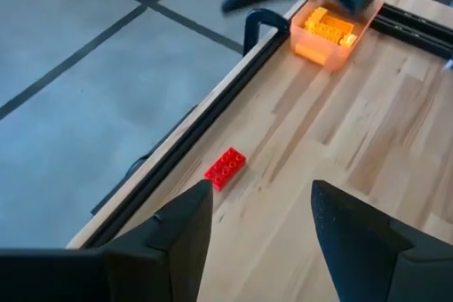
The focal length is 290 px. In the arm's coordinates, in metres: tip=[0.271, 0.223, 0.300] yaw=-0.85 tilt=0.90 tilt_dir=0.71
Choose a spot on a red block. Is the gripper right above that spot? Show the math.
Red block: at (230, 163)
Where the gripper would land: (247, 283)
Offset right in the image: about -0.025 m
Offset up in the image: about 0.161 m
Image right, in the arm's axes = (cos(yaw), sin(yaw)) = (cos(-0.85), sin(-0.85)) = (0.660, -0.751)
Image up, in the arm's axes = (-sin(yaw), cos(yaw)) = (0.751, 0.660)
Move = offset right * image right + offset up * image up = -0.025 * (0.660, -0.751) + 0.161 * (0.751, 0.660) = (0.104, 0.125) m
Goal = tip + move = (0.271, 0.223) + (0.104, 0.125) = (0.375, 0.348) m
Length of the move = sqrt(0.104^2 + 0.125^2) = 0.163 m
Lined up (within 0.02 m)? 0.163 >= 0.02, so no
